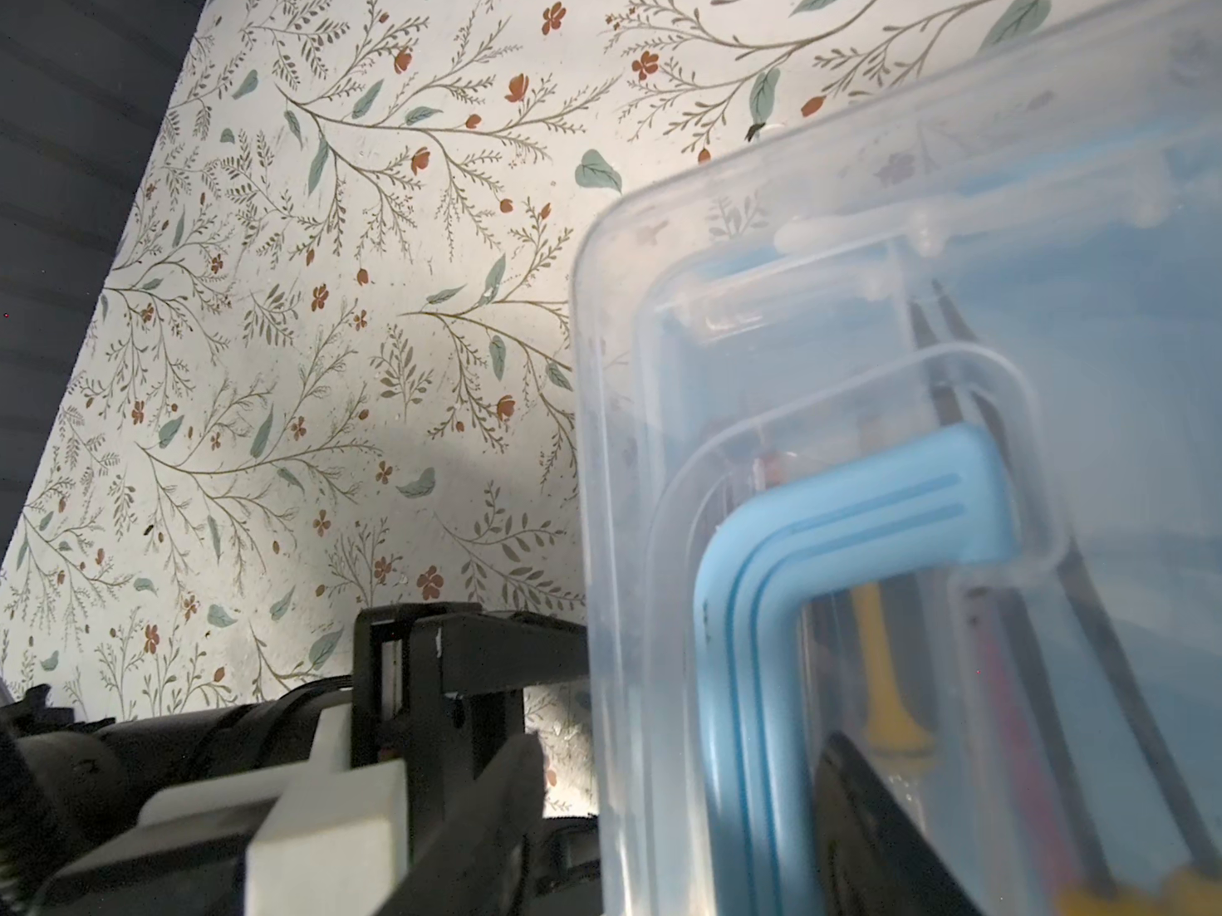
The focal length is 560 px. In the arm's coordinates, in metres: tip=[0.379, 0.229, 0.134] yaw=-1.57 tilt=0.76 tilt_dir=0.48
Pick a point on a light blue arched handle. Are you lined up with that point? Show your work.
Light blue arched handle: at (905, 511)
Spot straight below the gripper: (809, 656)
Offset right in the image ≈ 0.039 m
Offset up in the image ≈ 0.039 m
Image right, in the arm's axes = (cos(yaw), sin(yaw)) = (cos(-1.57), sin(-1.57)) = (0.001, -1.000)
Image up, in the arm's axes = (-sin(yaw), cos(yaw)) = (1.000, 0.001)
Move = offset right × image right + offset up × image up = 0.039 × (0.001, -1.000) + 0.039 × (1.000, 0.001) = (0.039, -0.039) m
New position = tip + move = (0.379, 0.229) + (0.039, -0.039) = (0.418, 0.190) m
Distance to move = √(0.039² + (-0.039)²) = 0.055 m
Lined up (within 0.02 m)? 0.055 ≥ 0.02, so no
